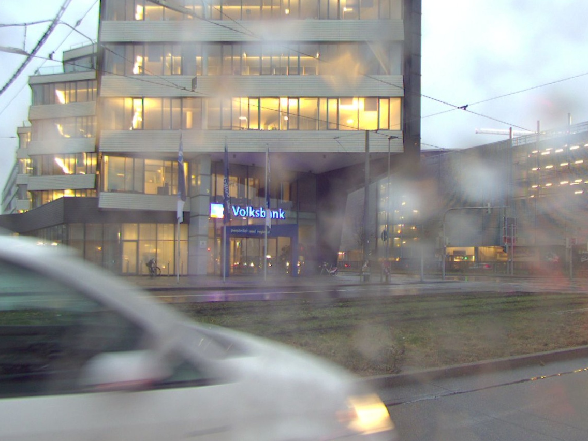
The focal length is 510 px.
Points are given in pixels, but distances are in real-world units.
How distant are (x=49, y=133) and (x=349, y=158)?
34.2m

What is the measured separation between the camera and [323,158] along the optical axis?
38606mm

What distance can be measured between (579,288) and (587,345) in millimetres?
16637

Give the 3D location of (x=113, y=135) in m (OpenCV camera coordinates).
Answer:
(-12.41, -5.55, 35.32)

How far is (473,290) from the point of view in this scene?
21751 millimetres

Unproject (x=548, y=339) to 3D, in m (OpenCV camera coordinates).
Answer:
(4.19, 1.89, 8.32)

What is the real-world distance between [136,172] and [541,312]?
99.5 ft

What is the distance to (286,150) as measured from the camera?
1403 inches

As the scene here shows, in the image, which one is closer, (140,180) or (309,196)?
(140,180)

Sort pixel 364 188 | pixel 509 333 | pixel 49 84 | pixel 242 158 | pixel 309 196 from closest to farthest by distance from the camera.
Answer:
pixel 49 84 < pixel 509 333 < pixel 364 188 < pixel 242 158 < pixel 309 196

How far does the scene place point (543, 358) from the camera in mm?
7501

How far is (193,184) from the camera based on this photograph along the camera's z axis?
36.6 m

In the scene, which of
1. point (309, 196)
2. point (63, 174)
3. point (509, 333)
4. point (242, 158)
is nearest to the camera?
point (509, 333)

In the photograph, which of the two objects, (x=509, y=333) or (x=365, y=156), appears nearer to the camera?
(x=509, y=333)

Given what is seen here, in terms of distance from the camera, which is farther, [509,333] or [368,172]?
[368,172]

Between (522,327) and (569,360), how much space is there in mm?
2133

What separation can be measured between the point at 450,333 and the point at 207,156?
29.1 metres

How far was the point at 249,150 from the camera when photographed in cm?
3580

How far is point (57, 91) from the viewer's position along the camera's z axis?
174 cm

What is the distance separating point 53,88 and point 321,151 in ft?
113

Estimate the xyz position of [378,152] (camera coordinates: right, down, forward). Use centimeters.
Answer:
(587, -457, 3624)

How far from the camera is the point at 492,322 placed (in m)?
10.7

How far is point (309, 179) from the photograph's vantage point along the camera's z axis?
45.0 m
